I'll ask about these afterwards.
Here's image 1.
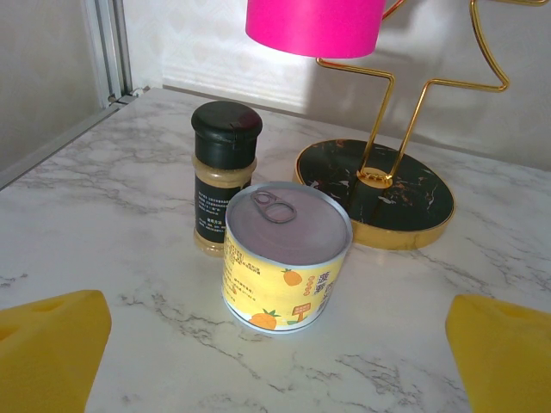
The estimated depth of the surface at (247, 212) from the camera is 0.202 meters.
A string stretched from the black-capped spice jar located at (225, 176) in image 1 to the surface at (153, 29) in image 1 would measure 0.353 meters.
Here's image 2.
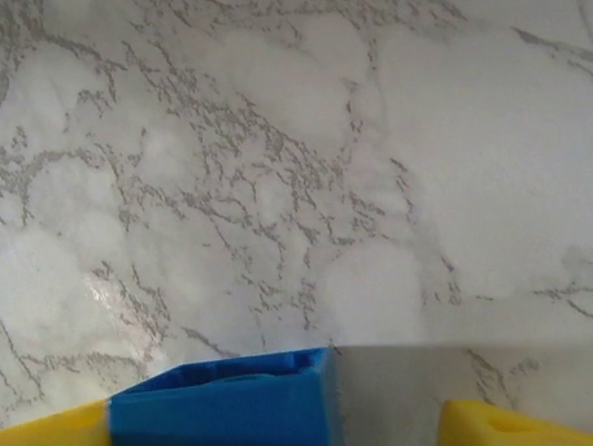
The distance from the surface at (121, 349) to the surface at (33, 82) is 0.064 meters.
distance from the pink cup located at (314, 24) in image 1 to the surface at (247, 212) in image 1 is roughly 0.111 meters
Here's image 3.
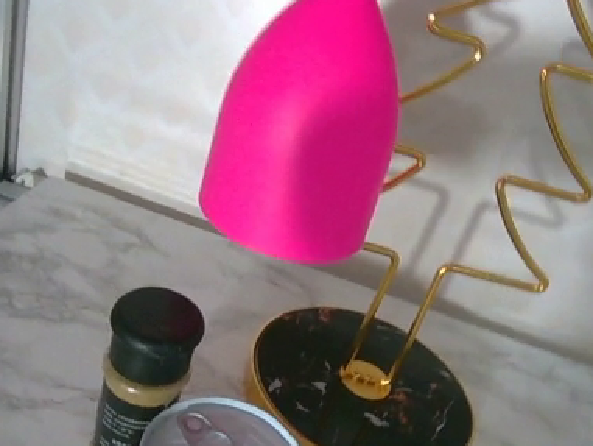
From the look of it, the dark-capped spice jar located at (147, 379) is 0.258 meters from the camera.
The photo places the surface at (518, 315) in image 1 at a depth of 0.080 meters.
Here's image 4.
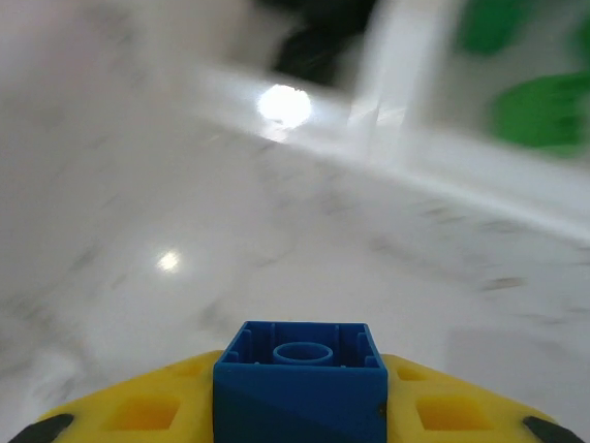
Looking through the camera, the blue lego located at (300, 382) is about 0.074 meters away.
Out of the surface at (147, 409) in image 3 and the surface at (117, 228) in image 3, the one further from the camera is the surface at (117, 228) in image 3.
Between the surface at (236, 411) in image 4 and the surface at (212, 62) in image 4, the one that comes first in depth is the surface at (236, 411) in image 4.
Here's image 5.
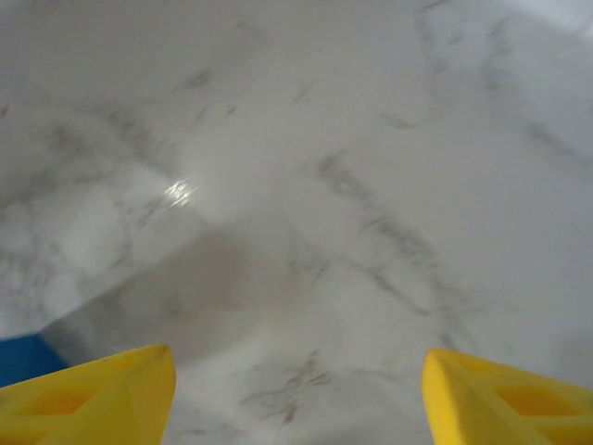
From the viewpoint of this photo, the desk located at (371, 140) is 0.176 meters away.
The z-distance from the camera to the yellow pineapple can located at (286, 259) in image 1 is 0.175 meters.
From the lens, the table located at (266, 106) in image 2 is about 0.109 meters away.
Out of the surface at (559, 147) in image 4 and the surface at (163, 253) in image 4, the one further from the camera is the surface at (163, 253) in image 4.
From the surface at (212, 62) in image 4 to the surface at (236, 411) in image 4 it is 0.215 meters.
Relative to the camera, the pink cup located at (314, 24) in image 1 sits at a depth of 0.181 meters.
